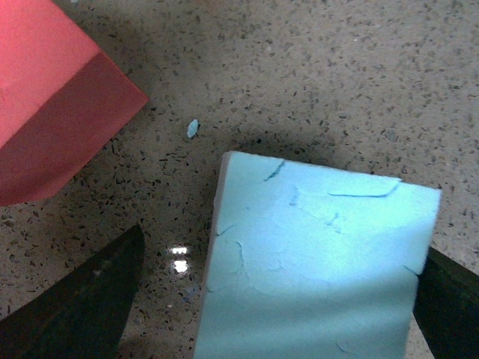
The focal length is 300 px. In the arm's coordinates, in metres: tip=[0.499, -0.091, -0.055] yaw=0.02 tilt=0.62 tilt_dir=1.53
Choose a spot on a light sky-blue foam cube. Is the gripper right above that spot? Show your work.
Light sky-blue foam cube: at (314, 262)
Spot straight below the gripper: (269, 238)
Gap right in the picture ~ 0.008 m
Gap up in the picture ~ -0.004 m
Picture right, in the arm's axes = (cos(yaw), sin(yaw)) = (cos(0.02), sin(0.02)) = (1.000, 0.020)
Picture up, in the arm's axes = (-sin(yaw), cos(yaw)) = (-0.020, 1.000)
Move = gap right * picture right + gap up * picture up = 0.008 * (1.000, 0.020) + (-0.004) * (-0.020, 1.000) = (0.008, -0.004) m
Target = tip + move = (0.499, -0.091) + (0.008, -0.004) = (0.507, -0.095) m
Distance to move = sqrt(0.008**2 + (-0.004)**2) = 0.009 m
Lined up (within 0.02 m)? 0.009 < 0.02, so yes
